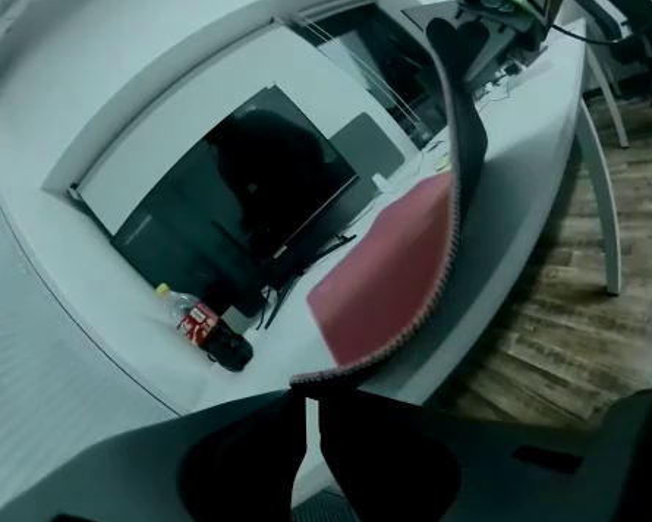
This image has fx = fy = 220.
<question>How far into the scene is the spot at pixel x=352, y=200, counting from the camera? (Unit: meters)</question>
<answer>From the lens, the spot at pixel x=352, y=200 is about 0.749 meters away.</answer>
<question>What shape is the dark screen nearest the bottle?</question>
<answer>It is rectangular.</answer>
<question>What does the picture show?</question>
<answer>A tilted wide-angle view of a white desk with a dark screen, a bottle of dark drink and a pink sheet with a stitched edge held in a black gripper.</answer>
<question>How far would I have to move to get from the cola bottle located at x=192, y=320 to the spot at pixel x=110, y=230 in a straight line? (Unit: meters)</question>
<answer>A straight line from the cola bottle located at x=192, y=320 to the spot at pixel x=110, y=230 would be 0.727 meters long.</answer>
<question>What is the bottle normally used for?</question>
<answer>Holding a drink</answer>
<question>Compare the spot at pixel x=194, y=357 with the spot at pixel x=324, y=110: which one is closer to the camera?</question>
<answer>In the depth comparison of the spot at pixel x=194, y=357 and the spot at pixel x=324, y=110, the closer one is the spot at pixel x=194, y=357.</answer>
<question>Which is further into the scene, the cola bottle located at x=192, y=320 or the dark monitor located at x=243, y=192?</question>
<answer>Of the cola bottle located at x=192, y=320 and the dark monitor located at x=243, y=192, the more remote from the camera is the dark monitor.</answer>
